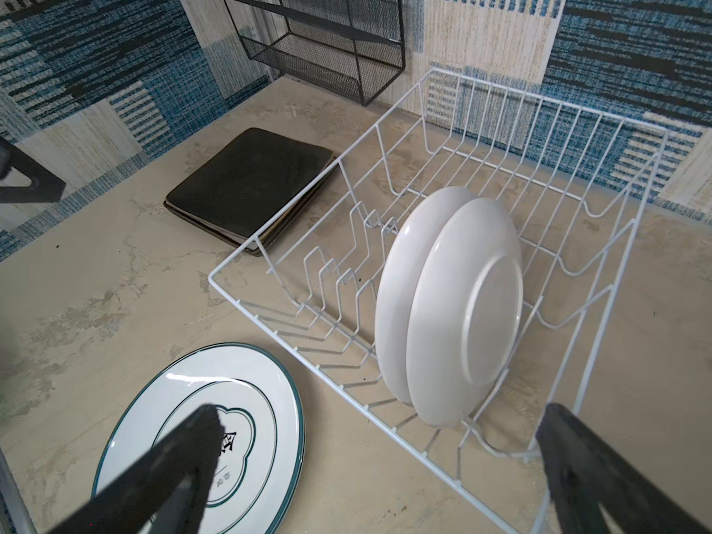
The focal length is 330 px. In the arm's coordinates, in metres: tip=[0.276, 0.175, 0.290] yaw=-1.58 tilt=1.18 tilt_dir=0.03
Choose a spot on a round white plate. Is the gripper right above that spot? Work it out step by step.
Round white plate: pixel (469, 291)
Spot straight below the gripper: (402, 505)
Offset right in the image ≈ 0.063 m
Offset up in the image ≈ 0.118 m
Image right, in the arm's axes = (cos(yaw), sin(yaw)) = (cos(-1.58), sin(-1.58)) = (-0.009, -1.000)
Image up, in the arm's axes = (-sin(yaw), cos(yaw)) = (1.000, -0.009)
Move = offset right × image right + offset up × image up = 0.063 × (-0.009, -1.000) + 0.118 × (1.000, -0.009) = (0.117, -0.064) m
Goal = tip + move = (0.276, 0.175) + (0.117, -0.064) = (0.393, 0.111) m
Distance to move = √(0.117² + (-0.064)²) = 0.133 m
Lined up (within 0.02 m)? 0.133 ≥ 0.02, so no
